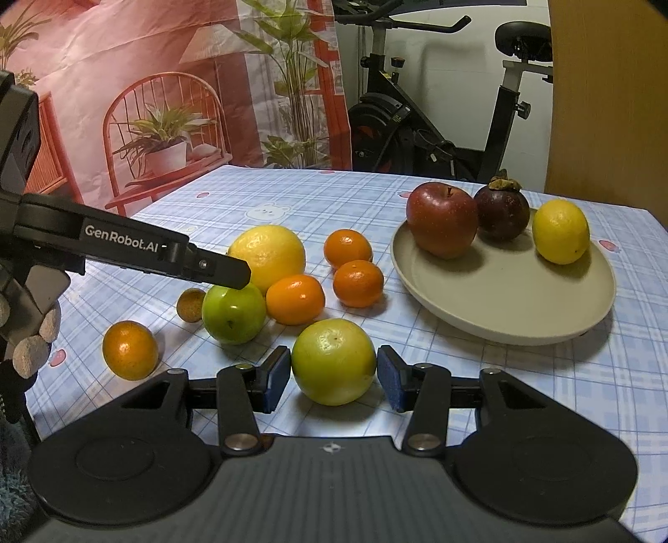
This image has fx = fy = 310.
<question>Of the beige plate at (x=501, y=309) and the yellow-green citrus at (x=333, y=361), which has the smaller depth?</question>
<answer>yellow-green citrus</answer>
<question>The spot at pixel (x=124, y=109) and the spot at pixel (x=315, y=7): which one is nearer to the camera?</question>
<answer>spot at pixel (x=124, y=109)</answer>
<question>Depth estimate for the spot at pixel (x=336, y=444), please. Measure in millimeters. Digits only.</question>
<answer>57</answer>
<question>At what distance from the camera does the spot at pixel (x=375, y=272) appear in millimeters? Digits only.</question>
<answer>221</answer>
